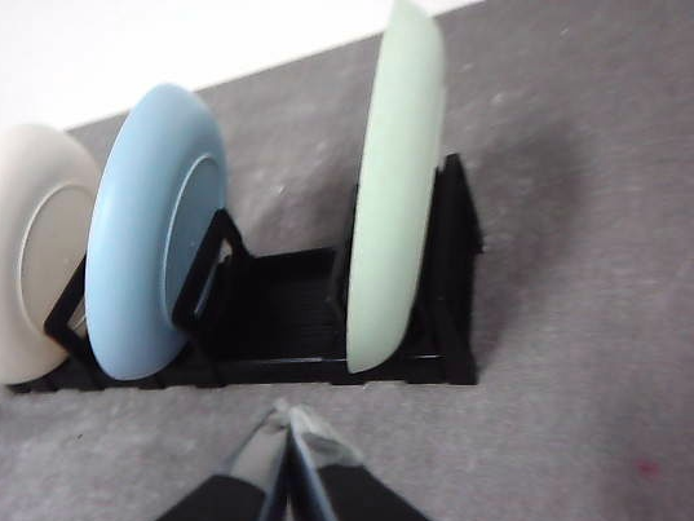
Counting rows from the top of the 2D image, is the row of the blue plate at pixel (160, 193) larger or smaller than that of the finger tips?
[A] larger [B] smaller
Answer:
B
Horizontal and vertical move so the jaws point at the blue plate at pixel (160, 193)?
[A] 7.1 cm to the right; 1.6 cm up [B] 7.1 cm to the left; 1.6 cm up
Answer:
B
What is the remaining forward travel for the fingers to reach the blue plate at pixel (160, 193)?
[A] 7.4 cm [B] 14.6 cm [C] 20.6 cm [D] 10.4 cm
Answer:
C
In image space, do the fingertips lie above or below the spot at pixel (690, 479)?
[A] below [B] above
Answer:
B
